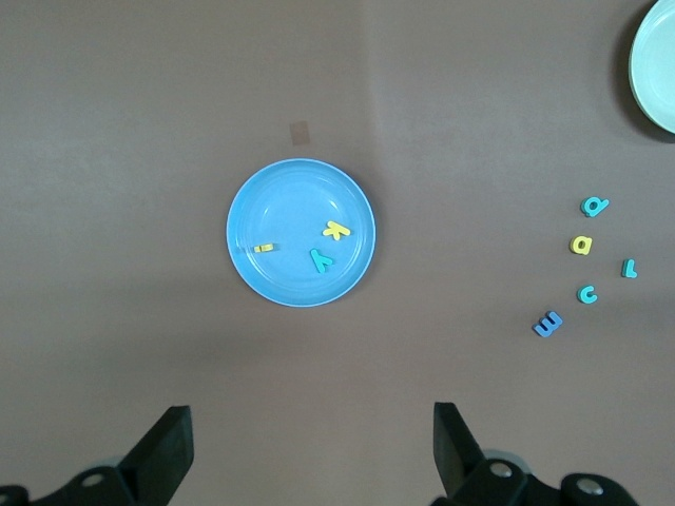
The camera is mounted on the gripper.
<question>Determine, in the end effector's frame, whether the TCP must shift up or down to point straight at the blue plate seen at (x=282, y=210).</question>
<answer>up</answer>
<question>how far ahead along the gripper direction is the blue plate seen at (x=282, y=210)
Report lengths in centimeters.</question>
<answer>39.9 cm</answer>
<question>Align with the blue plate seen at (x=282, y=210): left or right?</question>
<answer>left</answer>
